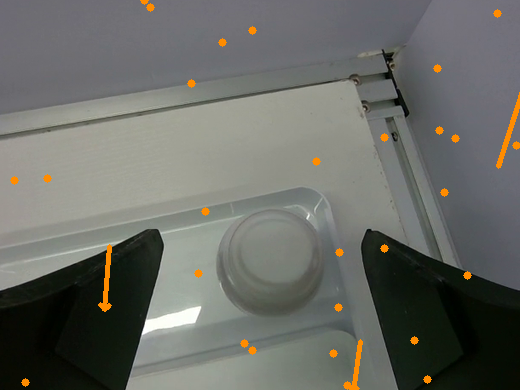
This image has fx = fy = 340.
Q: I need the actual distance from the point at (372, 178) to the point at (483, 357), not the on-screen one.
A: 219 millimeters
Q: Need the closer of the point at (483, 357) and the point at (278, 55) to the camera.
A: the point at (483, 357)
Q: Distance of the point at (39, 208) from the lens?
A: 262 millimeters
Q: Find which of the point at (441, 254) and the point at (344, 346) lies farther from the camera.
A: the point at (441, 254)
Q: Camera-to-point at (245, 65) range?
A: 308 millimeters
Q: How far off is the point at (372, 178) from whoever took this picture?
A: 276 millimeters
